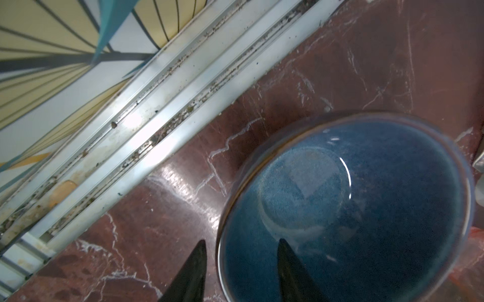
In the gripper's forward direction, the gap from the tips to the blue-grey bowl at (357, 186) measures 5.0 centimetres.
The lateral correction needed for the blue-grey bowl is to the right.
